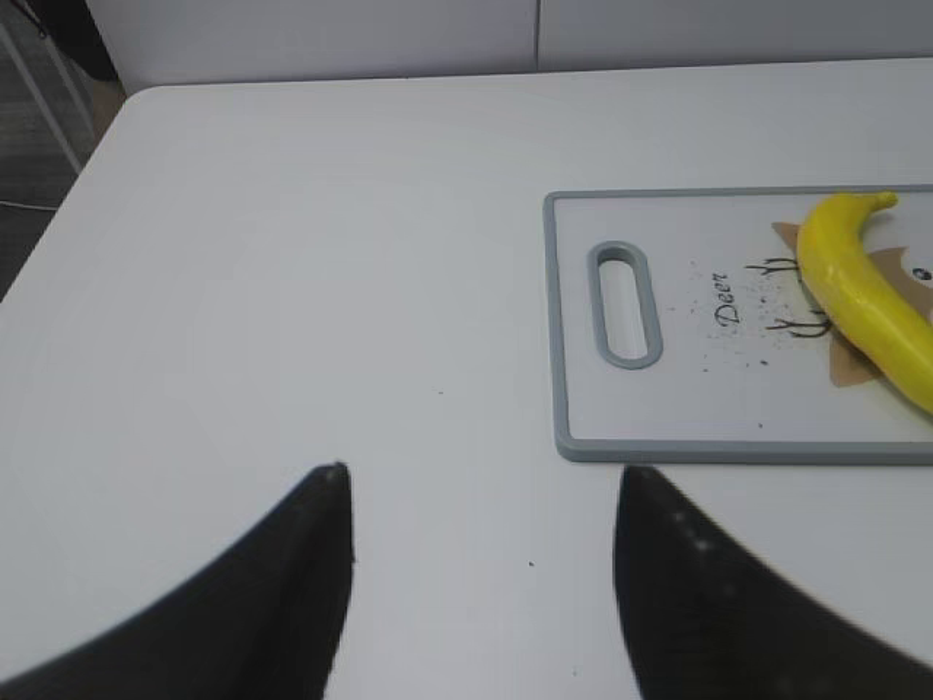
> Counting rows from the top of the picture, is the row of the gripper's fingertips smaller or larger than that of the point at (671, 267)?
Larger.
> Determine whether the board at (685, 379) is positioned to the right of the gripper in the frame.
yes
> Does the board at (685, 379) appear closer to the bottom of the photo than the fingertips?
No.
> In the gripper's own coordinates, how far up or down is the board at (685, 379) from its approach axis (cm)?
Down by 11 centimetres.
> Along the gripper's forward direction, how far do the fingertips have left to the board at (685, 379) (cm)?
Roughly 29 centimetres.
